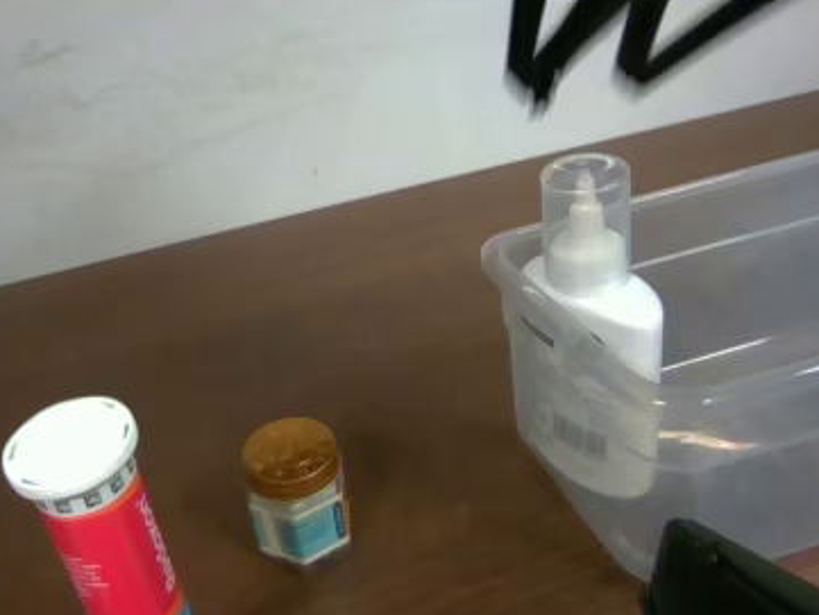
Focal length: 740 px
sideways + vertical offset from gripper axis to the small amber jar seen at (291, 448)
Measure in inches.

0.1 in left, then 4.3 in down

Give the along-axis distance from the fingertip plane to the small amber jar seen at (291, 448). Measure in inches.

roughly 6.6 in

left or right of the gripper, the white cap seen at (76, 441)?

left

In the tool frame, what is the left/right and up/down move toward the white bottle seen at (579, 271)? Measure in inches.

3.9 in right, then 1.3 in down

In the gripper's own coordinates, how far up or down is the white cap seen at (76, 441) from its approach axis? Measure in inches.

1.4 in down

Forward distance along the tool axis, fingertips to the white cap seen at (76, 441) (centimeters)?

roughly 7.4 cm

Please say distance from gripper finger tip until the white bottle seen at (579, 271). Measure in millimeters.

roughly 199 mm

